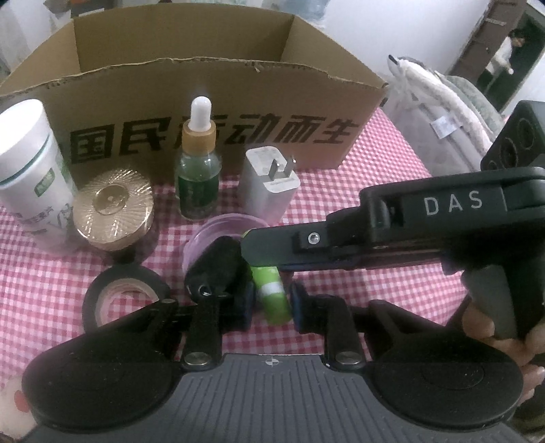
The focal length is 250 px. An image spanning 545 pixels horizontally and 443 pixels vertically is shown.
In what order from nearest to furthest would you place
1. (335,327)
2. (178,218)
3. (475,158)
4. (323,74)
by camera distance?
(335,327) < (323,74) < (178,218) < (475,158)

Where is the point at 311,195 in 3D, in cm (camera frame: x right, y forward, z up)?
(3.6, 24.0, 2.8)

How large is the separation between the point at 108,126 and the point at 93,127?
0.011 meters

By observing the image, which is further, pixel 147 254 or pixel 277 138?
pixel 277 138

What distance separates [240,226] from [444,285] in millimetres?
223

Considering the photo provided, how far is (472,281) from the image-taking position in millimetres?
100

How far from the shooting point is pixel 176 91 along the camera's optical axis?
0.434 feet

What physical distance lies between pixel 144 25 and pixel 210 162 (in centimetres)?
25.6

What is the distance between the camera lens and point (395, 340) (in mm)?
66

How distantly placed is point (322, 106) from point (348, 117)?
33 mm

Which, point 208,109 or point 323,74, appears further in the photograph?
point 323,74

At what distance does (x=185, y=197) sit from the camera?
0.550 ft

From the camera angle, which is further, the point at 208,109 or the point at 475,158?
the point at 475,158

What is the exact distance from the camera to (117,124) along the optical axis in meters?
0.133

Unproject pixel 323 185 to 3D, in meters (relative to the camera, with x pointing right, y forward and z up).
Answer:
(0.050, 0.253, 0.039)

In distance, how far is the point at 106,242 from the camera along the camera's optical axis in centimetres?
12.6

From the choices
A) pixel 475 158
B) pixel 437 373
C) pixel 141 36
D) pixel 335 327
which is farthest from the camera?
pixel 475 158

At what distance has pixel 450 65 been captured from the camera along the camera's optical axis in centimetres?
194.1

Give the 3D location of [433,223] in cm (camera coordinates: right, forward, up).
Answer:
(4.7, 6.5, 0.0)

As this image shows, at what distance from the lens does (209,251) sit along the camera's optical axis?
150 mm

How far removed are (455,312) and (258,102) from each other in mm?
279

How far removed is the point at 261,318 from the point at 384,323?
0.103 metres

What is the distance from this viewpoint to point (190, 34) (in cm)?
25.7
